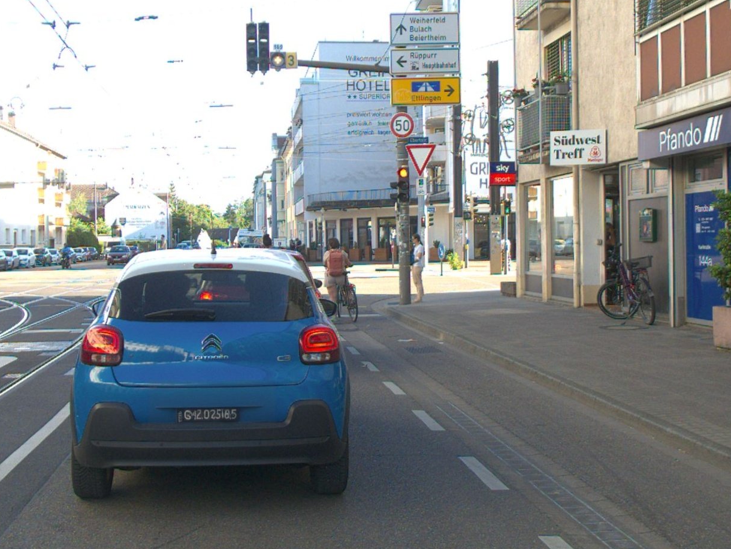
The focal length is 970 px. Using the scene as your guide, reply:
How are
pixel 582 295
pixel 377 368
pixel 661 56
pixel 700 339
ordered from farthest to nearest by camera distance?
pixel 582 295
pixel 661 56
pixel 700 339
pixel 377 368

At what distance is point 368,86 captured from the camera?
74.1 metres

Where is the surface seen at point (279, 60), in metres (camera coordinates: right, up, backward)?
(-2.04, 4.83, -22.75)

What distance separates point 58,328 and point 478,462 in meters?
12.0

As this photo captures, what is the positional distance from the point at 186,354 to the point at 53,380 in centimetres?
604

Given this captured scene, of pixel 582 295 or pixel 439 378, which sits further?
pixel 582 295

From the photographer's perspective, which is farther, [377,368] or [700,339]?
[700,339]

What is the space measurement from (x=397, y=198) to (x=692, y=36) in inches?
2422

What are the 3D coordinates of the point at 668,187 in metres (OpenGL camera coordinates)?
(4.80, 1.32, -15.60)

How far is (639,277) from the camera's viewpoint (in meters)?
15.9

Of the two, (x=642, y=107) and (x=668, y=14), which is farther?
(x=642, y=107)

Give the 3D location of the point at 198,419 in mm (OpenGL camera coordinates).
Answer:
(-943, -782, -5457)

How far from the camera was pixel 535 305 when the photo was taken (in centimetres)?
2013

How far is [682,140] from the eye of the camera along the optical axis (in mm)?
13810

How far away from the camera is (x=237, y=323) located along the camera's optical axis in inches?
220

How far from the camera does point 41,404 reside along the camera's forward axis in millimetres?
9257

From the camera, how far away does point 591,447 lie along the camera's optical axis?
7465 mm

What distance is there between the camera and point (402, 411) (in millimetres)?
9177

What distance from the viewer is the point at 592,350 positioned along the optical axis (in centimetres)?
1247

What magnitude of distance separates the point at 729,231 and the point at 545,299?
990 cm

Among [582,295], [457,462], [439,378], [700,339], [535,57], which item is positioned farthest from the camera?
[535,57]

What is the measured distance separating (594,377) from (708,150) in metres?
5.52

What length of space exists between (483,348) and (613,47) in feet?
22.4
